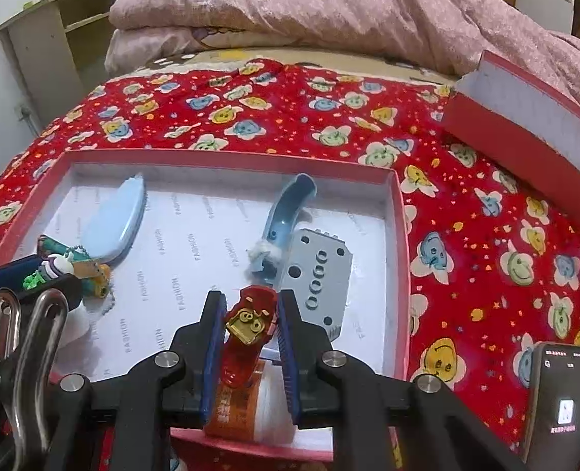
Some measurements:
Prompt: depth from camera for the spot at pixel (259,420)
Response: 114 millimeters

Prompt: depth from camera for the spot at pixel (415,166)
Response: 262 millimeters

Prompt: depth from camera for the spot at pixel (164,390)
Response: 68 millimeters

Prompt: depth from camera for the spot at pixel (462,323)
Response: 172 millimeters

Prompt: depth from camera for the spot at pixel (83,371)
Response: 151 millimeters

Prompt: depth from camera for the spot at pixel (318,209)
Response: 222 millimeters

